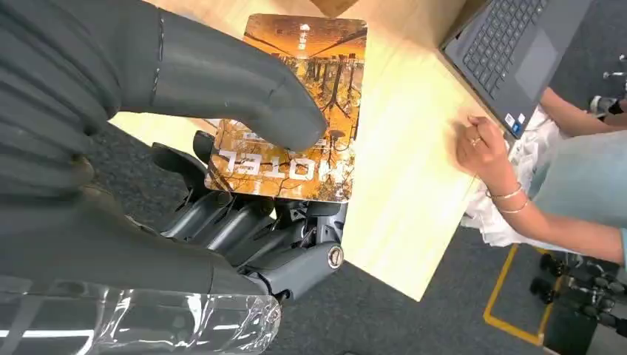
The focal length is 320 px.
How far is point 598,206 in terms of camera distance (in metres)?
0.692

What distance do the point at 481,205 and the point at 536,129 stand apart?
0.252 meters

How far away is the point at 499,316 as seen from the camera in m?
1.833

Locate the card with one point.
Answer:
[313, 70]

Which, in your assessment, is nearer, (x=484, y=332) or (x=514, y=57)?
(x=514, y=57)

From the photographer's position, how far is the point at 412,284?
0.546 meters

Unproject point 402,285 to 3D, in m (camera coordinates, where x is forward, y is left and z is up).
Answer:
(0.536, -0.149, -0.177)

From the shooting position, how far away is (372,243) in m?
0.503

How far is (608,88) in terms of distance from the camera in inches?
79.15

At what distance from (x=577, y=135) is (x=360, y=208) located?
731 mm

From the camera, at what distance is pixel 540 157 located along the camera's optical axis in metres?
0.862

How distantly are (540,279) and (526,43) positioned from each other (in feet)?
6.290

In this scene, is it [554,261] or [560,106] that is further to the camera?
[554,261]

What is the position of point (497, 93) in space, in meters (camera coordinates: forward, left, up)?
(0.565, -0.328, 0.154)

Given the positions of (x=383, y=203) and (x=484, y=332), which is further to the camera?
(x=484, y=332)

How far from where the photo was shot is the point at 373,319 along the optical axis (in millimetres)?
1452

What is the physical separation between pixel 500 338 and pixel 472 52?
1.950 m

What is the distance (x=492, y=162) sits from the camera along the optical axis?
0.526 meters
